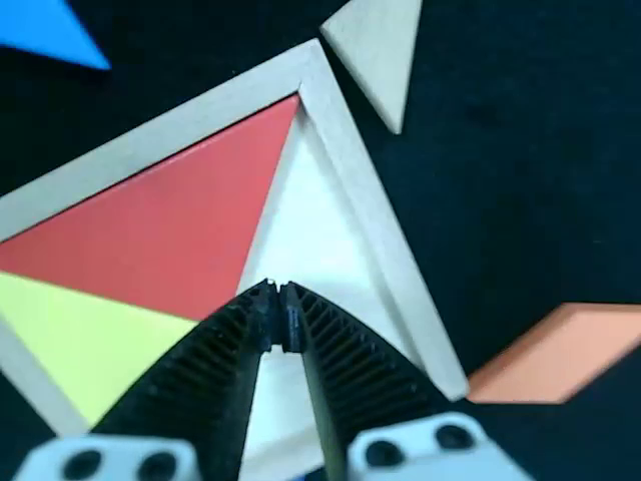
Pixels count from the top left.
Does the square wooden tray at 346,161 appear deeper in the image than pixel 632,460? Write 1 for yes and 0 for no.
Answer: 0
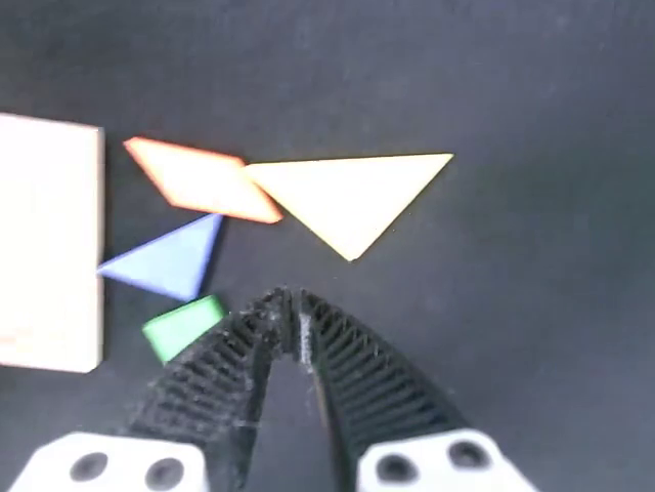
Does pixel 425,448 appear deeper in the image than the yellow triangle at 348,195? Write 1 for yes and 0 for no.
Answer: 0
